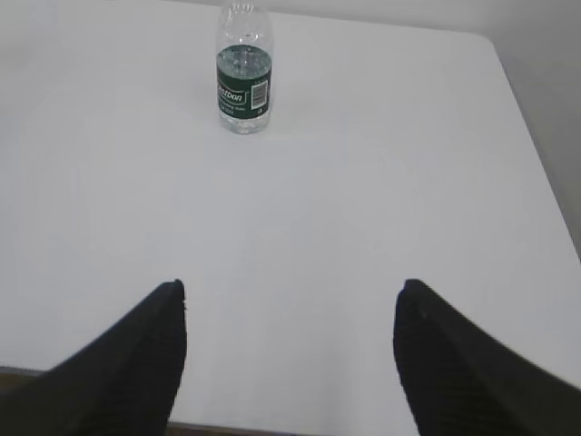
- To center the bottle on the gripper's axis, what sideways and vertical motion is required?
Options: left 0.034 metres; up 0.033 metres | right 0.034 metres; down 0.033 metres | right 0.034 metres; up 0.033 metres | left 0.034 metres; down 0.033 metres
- left 0.034 metres; up 0.033 metres
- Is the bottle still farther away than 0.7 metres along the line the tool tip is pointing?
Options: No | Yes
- No
